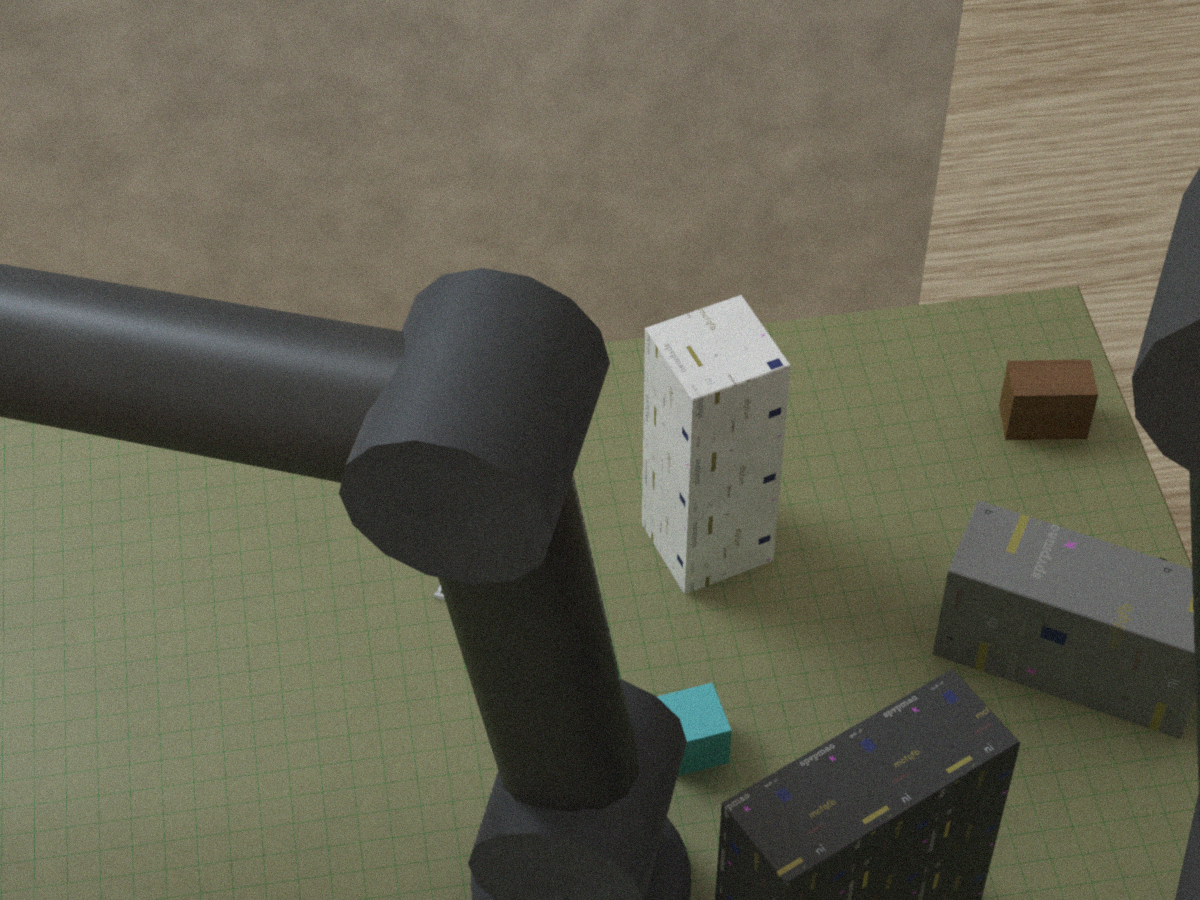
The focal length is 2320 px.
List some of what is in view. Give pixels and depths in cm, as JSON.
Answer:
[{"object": "box", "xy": [713, 442], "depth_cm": 143.2}]

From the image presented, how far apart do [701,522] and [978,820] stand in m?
0.30

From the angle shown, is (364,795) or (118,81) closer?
(364,795)

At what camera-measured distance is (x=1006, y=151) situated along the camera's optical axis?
2.94 metres

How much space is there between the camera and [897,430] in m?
1.64

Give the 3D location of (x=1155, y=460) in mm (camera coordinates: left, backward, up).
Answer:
(-626, -2609, -12)

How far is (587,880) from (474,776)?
205mm

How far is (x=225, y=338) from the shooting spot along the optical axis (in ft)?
3.56

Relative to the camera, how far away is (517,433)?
1.02 m

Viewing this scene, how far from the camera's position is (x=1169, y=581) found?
4.707 ft

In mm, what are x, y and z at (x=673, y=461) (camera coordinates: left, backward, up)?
(-47, -1467, -7)

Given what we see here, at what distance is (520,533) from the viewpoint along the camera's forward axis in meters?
1.04

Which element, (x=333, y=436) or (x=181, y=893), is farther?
(x=181, y=893)

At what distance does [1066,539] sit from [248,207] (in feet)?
2.85

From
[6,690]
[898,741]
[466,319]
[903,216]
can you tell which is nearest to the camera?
[466,319]

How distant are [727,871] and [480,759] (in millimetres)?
260

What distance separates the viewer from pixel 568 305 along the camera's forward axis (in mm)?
1071

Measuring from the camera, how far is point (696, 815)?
1.43 meters
